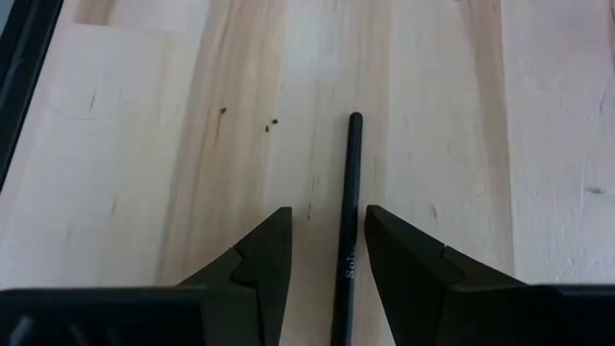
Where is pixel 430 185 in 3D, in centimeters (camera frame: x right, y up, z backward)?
(4.5, -0.5, -11.2)

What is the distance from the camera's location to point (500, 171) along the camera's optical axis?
0.113 m

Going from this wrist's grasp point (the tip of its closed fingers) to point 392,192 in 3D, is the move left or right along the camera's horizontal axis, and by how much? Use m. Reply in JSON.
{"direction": "right", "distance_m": 0.021}

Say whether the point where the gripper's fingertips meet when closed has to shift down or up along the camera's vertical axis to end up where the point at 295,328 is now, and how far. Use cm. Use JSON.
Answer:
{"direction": "down", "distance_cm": 3.2}

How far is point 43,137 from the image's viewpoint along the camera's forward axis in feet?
0.381

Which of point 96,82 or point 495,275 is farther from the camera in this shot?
point 96,82

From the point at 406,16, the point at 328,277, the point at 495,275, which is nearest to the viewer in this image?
the point at 495,275

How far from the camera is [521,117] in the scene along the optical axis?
0.117m

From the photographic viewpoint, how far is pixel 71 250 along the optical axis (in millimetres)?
107

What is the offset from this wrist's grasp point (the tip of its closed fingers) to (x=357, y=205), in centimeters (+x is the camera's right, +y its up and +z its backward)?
(0.8, 0.7, -0.1)

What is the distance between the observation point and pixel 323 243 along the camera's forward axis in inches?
4.24

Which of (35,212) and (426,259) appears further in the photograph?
(35,212)

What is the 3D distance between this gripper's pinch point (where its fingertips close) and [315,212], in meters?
0.008

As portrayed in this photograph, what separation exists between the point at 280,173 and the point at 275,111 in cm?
2.4

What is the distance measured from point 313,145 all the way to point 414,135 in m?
0.038

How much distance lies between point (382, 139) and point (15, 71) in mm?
145

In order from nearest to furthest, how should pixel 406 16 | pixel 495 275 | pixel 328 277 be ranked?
1. pixel 495 275
2. pixel 328 277
3. pixel 406 16

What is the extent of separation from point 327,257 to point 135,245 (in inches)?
2.62

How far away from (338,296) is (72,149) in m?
0.110

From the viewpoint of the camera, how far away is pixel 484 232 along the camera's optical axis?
108 mm

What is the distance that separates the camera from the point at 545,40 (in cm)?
12.4

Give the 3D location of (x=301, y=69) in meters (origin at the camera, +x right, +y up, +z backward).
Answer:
(-0.002, 0.040, -0.122)

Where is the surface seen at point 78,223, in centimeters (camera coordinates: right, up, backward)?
(-8.0, -1.8, -10.9)

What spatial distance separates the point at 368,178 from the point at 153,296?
8.8cm

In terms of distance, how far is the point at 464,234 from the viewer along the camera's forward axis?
0.355 ft

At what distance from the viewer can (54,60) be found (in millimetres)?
123
